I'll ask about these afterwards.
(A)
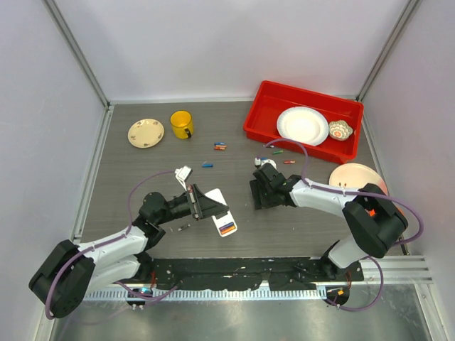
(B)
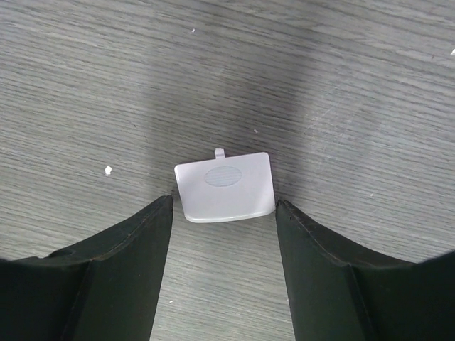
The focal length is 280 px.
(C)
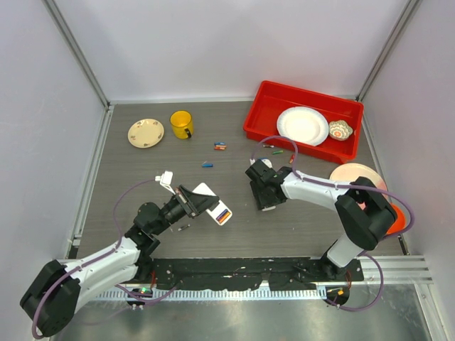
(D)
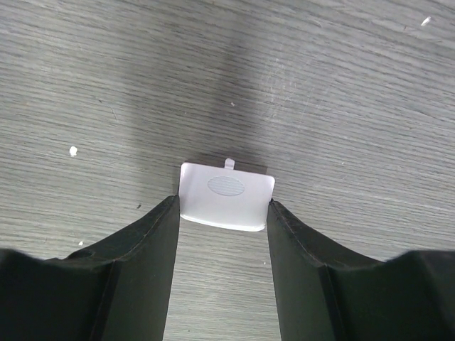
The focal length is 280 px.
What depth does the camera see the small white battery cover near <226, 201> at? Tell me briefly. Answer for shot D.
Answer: 13.8 cm, roughly.
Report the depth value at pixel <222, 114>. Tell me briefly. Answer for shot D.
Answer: I'd say 13.4 cm.
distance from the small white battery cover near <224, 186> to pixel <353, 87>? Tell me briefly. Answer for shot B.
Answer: Somewhere around 7.7 cm.
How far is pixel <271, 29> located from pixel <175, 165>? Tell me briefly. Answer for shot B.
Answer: roughly 7.9 cm
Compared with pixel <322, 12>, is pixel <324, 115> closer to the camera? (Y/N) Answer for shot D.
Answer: N
